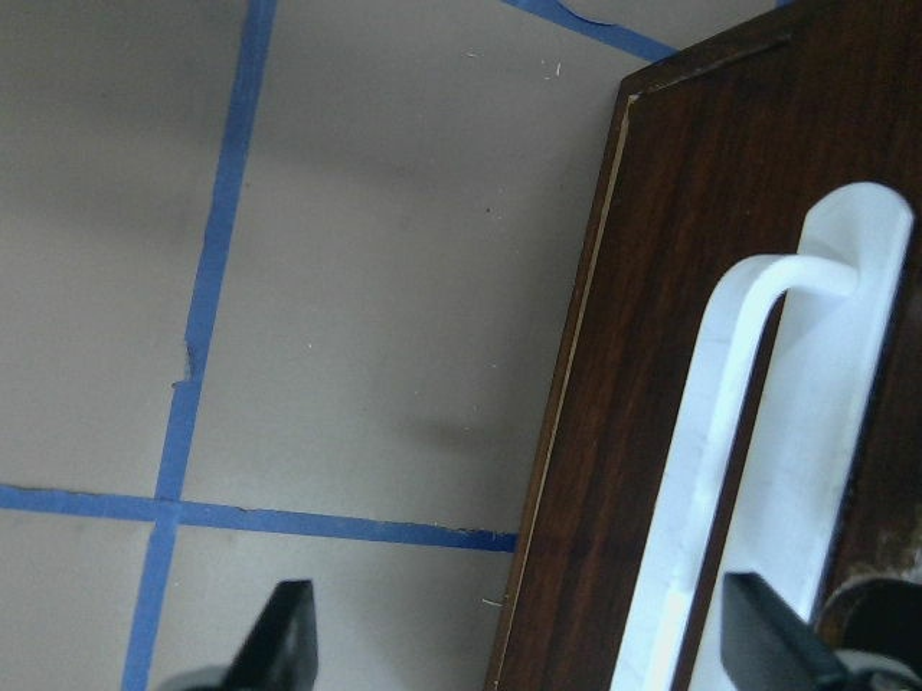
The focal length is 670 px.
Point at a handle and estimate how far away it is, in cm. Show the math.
Position in the image: (840, 279)
Opposite edges: (677, 420), (849, 464)
Size in pixels = sqrt((849 - 677)^2 + (464 - 420)^2) = 178 px
Real size: about 3.9 cm
Distance from the camera = focal length * real size / size in pixels = 670 * 3.9 / 178 = 14.7 cm
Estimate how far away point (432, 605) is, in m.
0.318
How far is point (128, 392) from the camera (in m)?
0.262
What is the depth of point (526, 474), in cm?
32.4
